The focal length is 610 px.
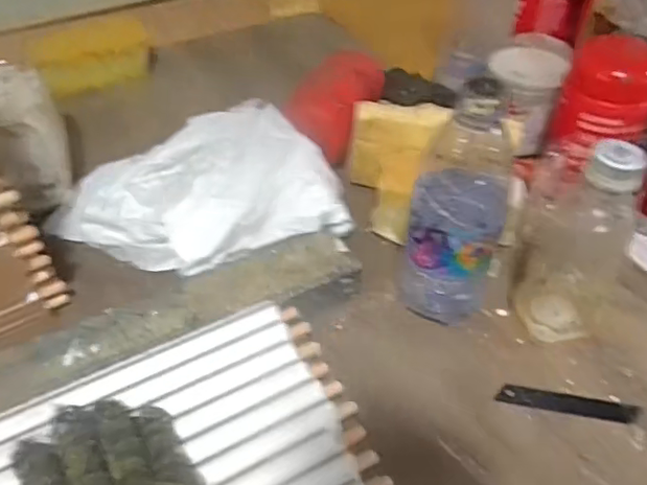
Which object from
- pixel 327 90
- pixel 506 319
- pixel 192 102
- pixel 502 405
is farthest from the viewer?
pixel 192 102

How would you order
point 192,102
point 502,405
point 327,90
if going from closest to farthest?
point 502,405 → point 327,90 → point 192,102

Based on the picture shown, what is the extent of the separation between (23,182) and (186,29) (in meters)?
0.369

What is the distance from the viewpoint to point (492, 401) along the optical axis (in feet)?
1.437

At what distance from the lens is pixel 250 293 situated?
0.458m

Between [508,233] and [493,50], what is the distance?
22.9cm

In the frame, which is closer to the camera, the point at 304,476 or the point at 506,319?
the point at 304,476

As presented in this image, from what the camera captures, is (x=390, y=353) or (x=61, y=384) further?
(x=390, y=353)

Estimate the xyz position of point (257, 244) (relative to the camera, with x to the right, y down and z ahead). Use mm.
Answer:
(-52, 1, 487)

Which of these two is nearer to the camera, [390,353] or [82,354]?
[82,354]

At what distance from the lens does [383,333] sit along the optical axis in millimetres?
481

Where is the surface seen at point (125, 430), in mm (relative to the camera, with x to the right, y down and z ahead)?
(-114, 108, 353)

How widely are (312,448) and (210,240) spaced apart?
17.8cm

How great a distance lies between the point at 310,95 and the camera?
600 mm

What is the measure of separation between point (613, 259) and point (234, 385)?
272mm

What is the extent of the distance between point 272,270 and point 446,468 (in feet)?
0.626

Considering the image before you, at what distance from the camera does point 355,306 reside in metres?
0.500

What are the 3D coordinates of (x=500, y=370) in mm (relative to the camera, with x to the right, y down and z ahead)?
(132, 96, 459)

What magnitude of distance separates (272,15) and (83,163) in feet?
1.230

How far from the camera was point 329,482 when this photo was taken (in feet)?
1.179

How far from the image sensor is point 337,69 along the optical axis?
2.024ft

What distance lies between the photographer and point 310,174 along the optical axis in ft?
1.730

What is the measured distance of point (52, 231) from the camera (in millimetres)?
545
